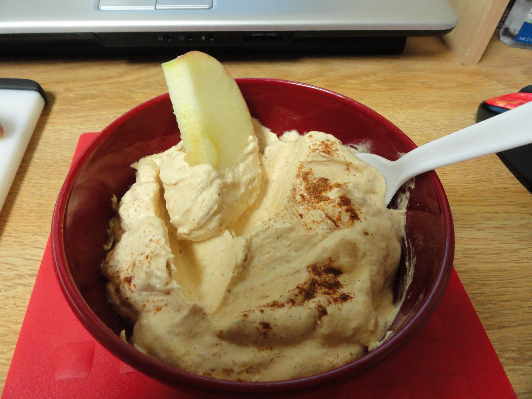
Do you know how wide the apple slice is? Somewhere near 3.1 centimetres.
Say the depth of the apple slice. Depth: 20.3 centimetres.
